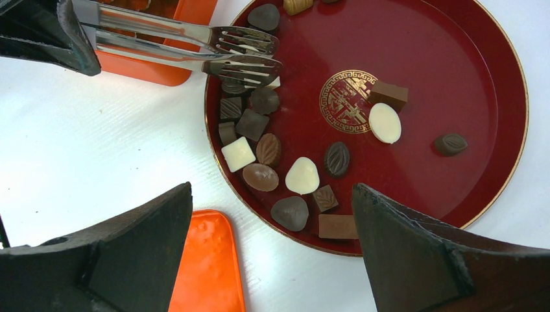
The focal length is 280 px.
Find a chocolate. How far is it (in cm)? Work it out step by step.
Location: (303, 176)
Edge pixels: (296, 192), (312, 161)
Span in the image = √((312 - 296)² + (192 - 161)²) = 35 px
True span ≈ 3.3 cm
Depth = focal length · true span / span in the image = 280 · 3.3 / 35 = 26.4 cm
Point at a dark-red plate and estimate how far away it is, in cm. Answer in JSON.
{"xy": [453, 78], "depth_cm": 28.5}
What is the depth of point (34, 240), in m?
0.30
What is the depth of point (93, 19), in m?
0.20
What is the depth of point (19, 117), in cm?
33.3
